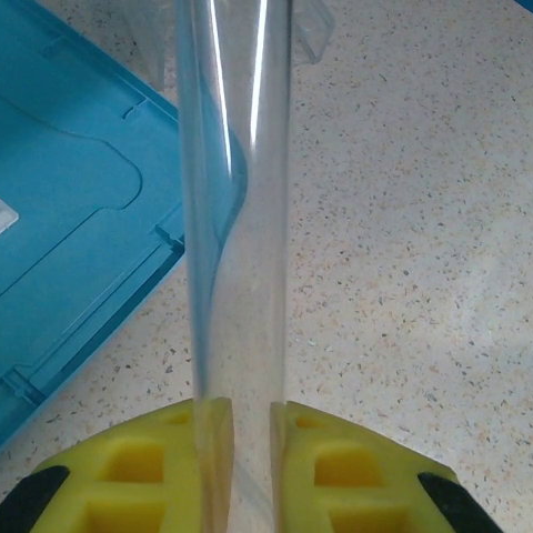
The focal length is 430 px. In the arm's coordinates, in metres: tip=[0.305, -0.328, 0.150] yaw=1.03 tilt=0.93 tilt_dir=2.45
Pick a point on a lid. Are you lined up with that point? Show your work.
Lid: at (31, 227)
Going straight down, the gripper lands at: (188, 448)
Error right in the image ≈ -0.094 m
Error up in the image ≈ 0.110 m
Image right, in the arm's axes = (cos(yaw), sin(yaw)) = (cos(1.03), sin(1.03)) = (0.515, 0.857)
Image up, in the arm's axes = (-sin(yaw), cos(yaw)) = (-0.857, 0.515)
Move = error right * image right + error up * image up = -0.094 * (0.515, 0.857) + 0.110 * (-0.857, 0.515) = (-0.143, -0.024) m
New position = tip + move = (0.305, -0.328) + (-0.143, -0.024) = (0.162, -0.352) m
Length of the move = sqrt((-0.143)^2 + (-0.024)^2) = 0.145 m
Lined up (within 0.02 m)? 0.145 >= 0.02, so no
